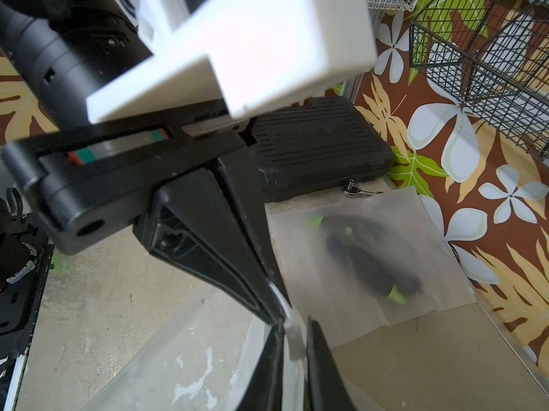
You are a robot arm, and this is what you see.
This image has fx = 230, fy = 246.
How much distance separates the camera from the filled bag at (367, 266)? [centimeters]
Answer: Around 40.4 centimeters.
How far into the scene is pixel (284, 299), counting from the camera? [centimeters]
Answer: Around 11.1 centimeters.
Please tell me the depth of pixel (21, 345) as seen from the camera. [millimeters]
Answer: Around 345 millimeters.
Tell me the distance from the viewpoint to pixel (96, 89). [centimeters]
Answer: Around 9.9 centimeters.
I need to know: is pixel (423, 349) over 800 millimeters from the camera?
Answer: No.
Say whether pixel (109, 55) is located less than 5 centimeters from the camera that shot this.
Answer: No.
